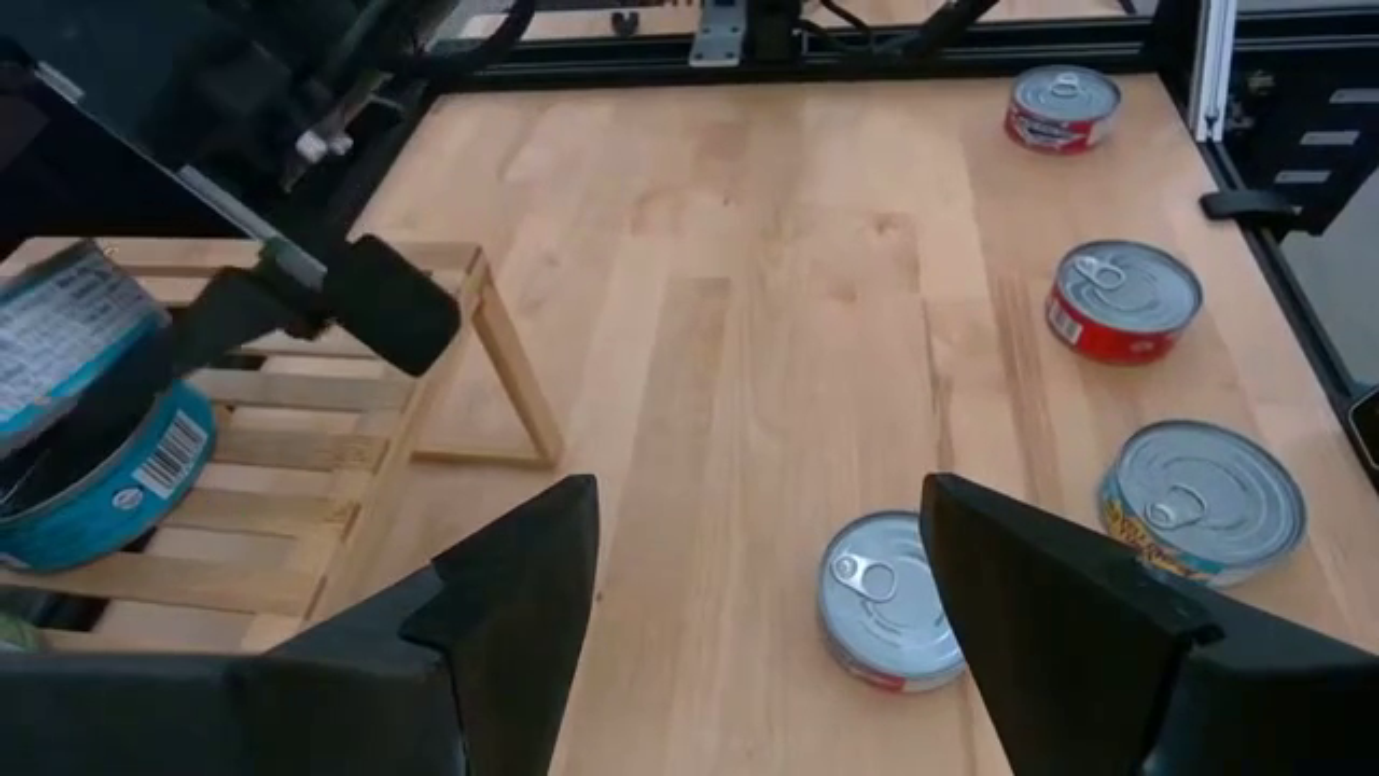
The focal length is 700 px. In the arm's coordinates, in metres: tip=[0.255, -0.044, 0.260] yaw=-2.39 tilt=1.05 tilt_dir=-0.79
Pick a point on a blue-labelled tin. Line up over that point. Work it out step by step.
Blue-labelled tin: at (93, 518)
Going straight down, the gripper lands: below the picture
Error right in the picture ≈ -0.211 m
Error up in the picture ≈ 0.059 m
Picture right, in the arm's axes = (cos(yaw), sin(yaw)) = (cos(-2.39), sin(-2.39)) = (-0.731, -0.683)
Picture up, in the arm's axes = (-sin(yaw), cos(yaw)) = (0.683, -0.731)
Move = error right · picture right + error up · picture up = -0.211 · (-0.731, -0.683) + 0.059 · (0.683, -0.731) = (0.195, 0.101) m
New position = tip + move = (0.255, -0.044) + (0.195, 0.101) = (0.450, 0.057) m
Length of the move = √(0.195² + 0.101²) = 0.220 m
Lined up before the move (within 0.02 m)? 0.220 ≥ 0.02, so no
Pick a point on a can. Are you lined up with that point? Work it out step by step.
Can: at (1203, 505)
Going straight down, the gripper lands: below the picture
Error right in the picture ≈ 0.237 m
Error up in the picture ≈ 0.129 m
Picture right, in the arm's axes = (cos(yaw), sin(yaw)) = (cos(-2.39), sin(-2.39)) = (-0.731, -0.683)
Picture up, in the arm's axes = (-sin(yaw), cos(yaw)) = (0.683, -0.731)
Move = error right · picture right + error up · picture up = 0.237 · (-0.731, -0.683) + 0.129 · (0.683, -0.731) = (-0.085, -0.256) m
New position = tip + move = (0.255, -0.044) + (-0.085, -0.256) = (0.170, -0.300) m
Length of the move = √((-0.085)² + (-0.256)²) = 0.270 m
Lined up (within 0.02 m)? 0.270 ≥ 0.02, so no
